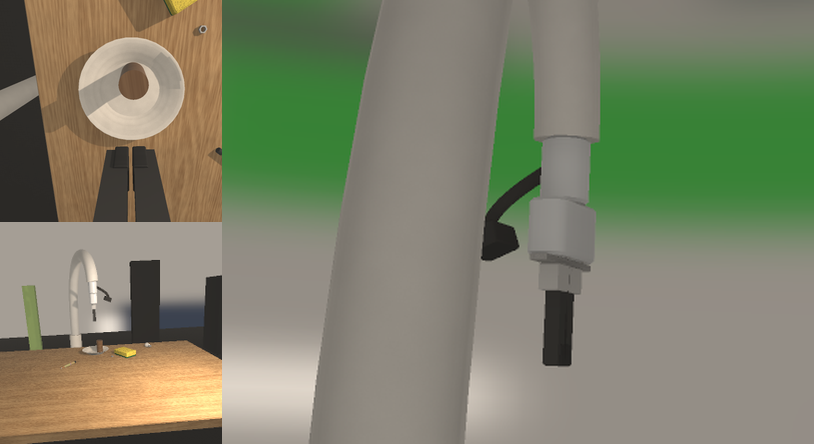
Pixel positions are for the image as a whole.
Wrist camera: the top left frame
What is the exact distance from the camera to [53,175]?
37.1 cm

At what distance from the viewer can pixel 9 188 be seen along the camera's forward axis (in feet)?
4.72

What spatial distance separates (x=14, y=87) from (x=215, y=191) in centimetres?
76.3

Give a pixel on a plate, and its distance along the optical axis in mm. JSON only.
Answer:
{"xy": [122, 110], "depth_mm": 305}

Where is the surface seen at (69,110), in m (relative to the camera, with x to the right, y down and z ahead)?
(-0.066, -0.002, 0.319)

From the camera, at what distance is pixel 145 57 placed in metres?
0.27

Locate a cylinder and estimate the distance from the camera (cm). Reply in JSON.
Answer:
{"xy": [133, 81], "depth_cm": 22.0}

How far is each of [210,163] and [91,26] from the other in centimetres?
30.1

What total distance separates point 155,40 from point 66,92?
15.4 cm

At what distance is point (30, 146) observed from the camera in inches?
50.84

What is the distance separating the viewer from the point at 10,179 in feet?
4.62

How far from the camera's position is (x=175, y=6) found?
223 mm

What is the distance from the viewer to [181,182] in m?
0.35

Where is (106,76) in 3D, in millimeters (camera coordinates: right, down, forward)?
(-6, -51, 288)

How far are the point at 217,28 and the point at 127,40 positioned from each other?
0.414 feet

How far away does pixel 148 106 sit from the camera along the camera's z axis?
29.9 cm

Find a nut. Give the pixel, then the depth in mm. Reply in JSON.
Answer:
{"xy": [205, 29], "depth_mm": 252}
